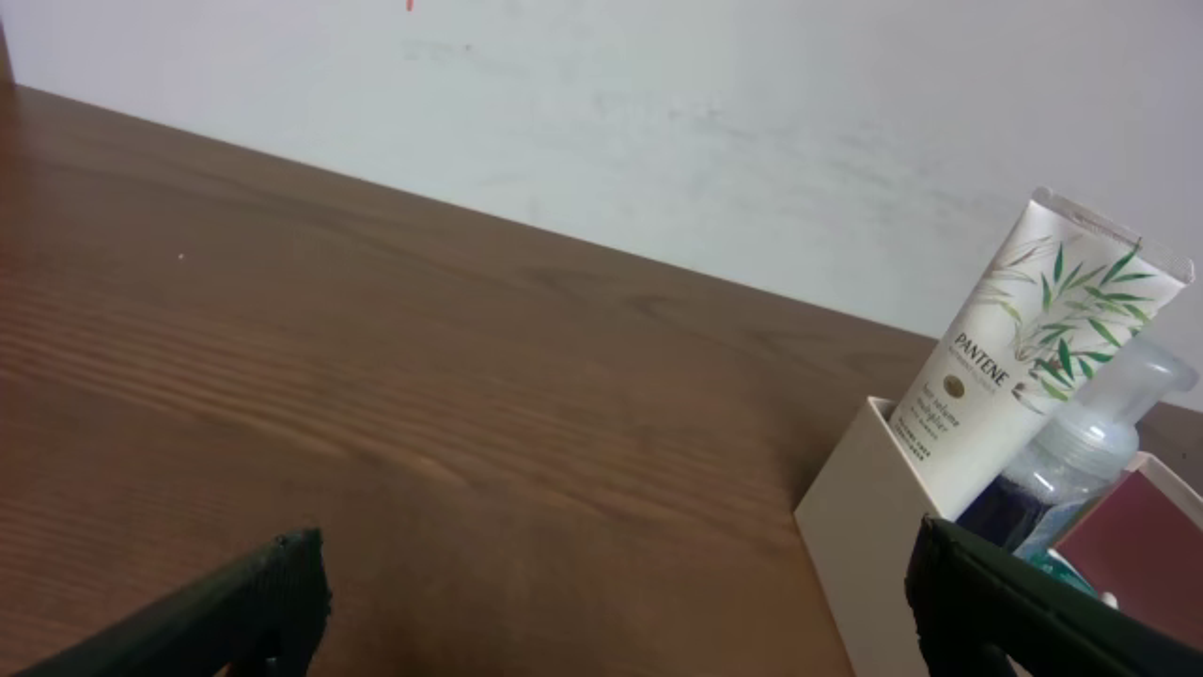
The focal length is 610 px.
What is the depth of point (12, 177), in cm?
42.8
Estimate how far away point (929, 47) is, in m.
0.504
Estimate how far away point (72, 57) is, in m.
0.536
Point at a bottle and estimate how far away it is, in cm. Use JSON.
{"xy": [1079, 452], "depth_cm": 27.5}
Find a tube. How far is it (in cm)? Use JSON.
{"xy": [1076, 288], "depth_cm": 23.2}
